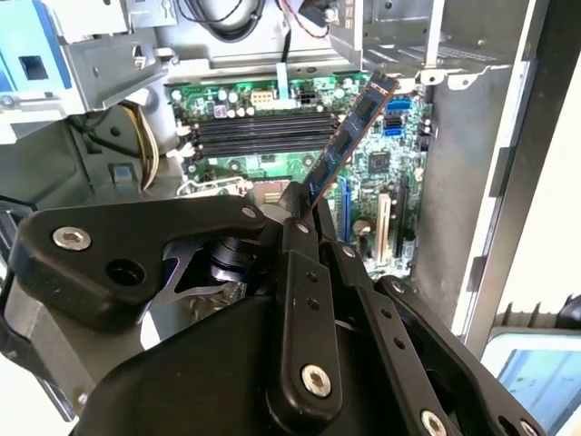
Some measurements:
Of the spot at pixel [15, 83] and the spot at pixel [388, 44], the one with the larger depth is the spot at pixel [388, 44].
In camera coordinates, the spot at pixel [82, 162] has a depth of 15 inches.
The distance between the camera and the spot at pixel [337, 109] comes out to 13 inches.
The spot at pixel [97, 141] appears at a camera distance of 14 inches.
The spot at pixel [320, 60] sits 13 inches from the camera.
